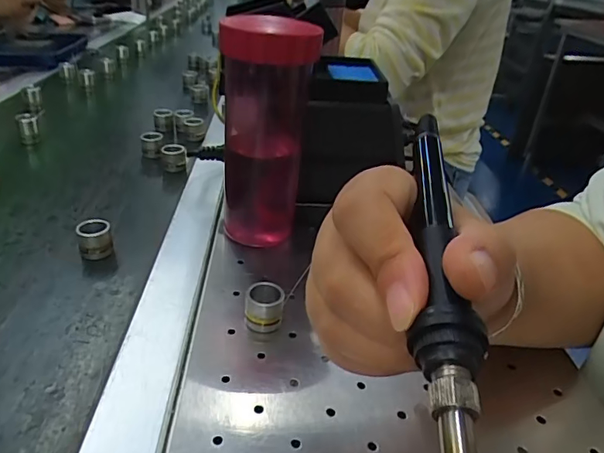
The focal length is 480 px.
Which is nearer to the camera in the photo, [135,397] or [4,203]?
[135,397]

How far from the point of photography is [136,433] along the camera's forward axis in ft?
0.775

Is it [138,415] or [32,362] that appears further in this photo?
[32,362]

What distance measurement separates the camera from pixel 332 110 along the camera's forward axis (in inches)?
16.12

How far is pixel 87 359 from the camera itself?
0.916 feet

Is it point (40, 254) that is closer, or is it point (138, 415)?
point (138, 415)

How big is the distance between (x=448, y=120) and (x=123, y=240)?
0.724 m

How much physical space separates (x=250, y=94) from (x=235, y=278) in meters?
0.152

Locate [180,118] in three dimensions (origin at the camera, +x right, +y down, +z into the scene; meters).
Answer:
(-0.170, -0.151, 0.668)

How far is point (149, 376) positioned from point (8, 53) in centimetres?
111.3

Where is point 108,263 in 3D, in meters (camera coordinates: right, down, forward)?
(-0.148, 0.029, 0.364)

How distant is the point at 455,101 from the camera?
92.3cm

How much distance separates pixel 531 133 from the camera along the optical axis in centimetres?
257.6

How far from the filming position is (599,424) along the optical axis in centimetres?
30.5

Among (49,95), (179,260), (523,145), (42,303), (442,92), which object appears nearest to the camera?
(42,303)

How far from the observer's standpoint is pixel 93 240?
359 millimetres

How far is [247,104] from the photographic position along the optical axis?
41.5 cm

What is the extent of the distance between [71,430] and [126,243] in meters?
0.187

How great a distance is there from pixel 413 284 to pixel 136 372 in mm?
186

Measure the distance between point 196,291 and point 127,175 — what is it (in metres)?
0.242

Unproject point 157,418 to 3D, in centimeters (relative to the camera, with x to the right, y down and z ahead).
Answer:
(-7.4, 9.8, 24.4)

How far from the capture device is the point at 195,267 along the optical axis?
357 mm

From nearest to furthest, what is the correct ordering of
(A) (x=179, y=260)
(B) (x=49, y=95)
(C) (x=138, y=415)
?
(C) (x=138, y=415)
(A) (x=179, y=260)
(B) (x=49, y=95)
